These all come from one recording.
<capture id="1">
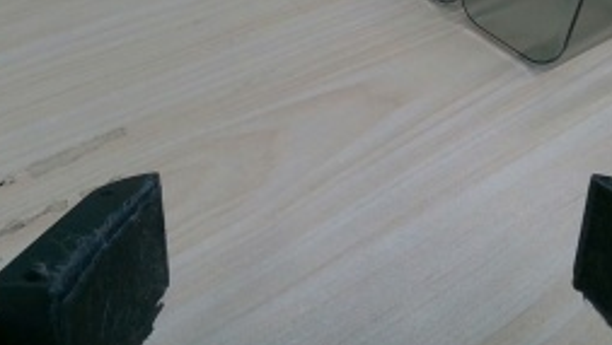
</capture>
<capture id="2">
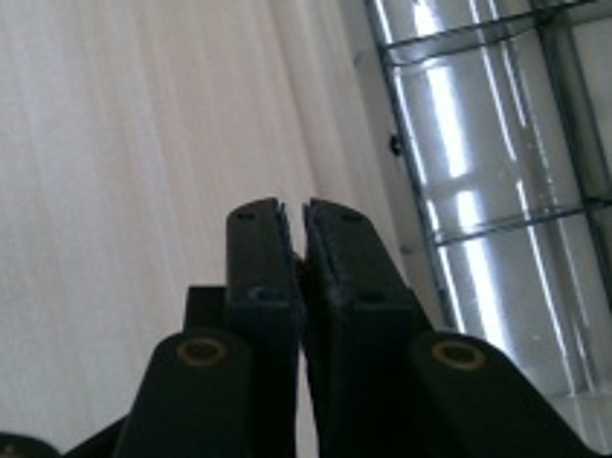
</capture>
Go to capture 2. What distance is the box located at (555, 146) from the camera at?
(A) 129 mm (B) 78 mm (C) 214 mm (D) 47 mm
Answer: C
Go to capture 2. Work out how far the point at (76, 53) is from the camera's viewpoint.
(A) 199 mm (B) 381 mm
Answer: A
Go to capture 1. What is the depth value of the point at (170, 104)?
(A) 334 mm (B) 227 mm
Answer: B
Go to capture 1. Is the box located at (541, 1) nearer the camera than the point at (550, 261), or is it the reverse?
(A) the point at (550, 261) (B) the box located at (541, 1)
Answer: A
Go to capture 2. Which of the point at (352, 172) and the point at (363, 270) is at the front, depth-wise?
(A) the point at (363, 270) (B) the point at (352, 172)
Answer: A
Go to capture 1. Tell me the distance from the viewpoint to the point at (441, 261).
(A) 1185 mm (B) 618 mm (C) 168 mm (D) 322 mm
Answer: C
